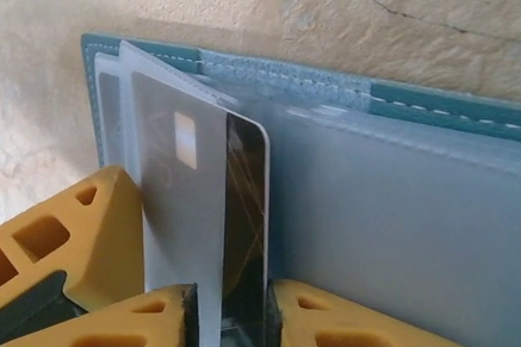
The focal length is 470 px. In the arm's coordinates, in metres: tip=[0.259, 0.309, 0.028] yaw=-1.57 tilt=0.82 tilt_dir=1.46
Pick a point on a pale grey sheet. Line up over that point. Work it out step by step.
Pale grey sheet: at (179, 160)
Going straight down, the gripper lands at: (239, 298)
Error right in the picture ≈ -0.024 m
Error up in the picture ≈ 0.021 m
Picture right, in the arm's axes = (cos(yaw), sin(yaw)) = (cos(-1.57), sin(-1.57)) = (0.001, -1.000)
Picture up, in the arm's axes = (-sin(yaw), cos(yaw)) = (1.000, 0.001)
Move = error right × picture right + error up × picture up = -0.024 × (0.001, -1.000) + 0.021 × (1.000, 0.001) = (0.021, 0.024) m
New position = tip + move = (0.259, 0.309) + (0.021, 0.024) = (0.280, 0.333) m
Distance to move = √(0.021² + 0.024²) = 0.032 m
Lined up to begin with (within 0.02 m)? 0.032 ≥ 0.02, so no
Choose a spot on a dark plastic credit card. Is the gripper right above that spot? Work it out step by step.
Dark plastic credit card: at (247, 196)
Going straight down, the gripper lands at: (239, 298)
Error right in the picture ≈ 0.000 m
Error up in the picture ≈ 0.022 m
Picture right, in the arm's axes = (cos(yaw), sin(yaw)) = (cos(-1.57), sin(-1.57)) = (0.001, -1.000)
Picture up, in the arm's axes = (-sin(yaw), cos(yaw)) = (1.000, 0.001)
Move = error right × picture right + error up × picture up = 0.000 × (0.001, -1.000) + 0.022 × (1.000, 0.001) = (0.022, 0.000) m
New position = tip + move = (0.259, 0.309) + (0.022, 0.000) = (0.281, 0.309) m
Distance to move = √(0.022² + 0.000²) = 0.022 m
Lined up (within 0.02 m)? 0.022 ≥ 0.02, so no
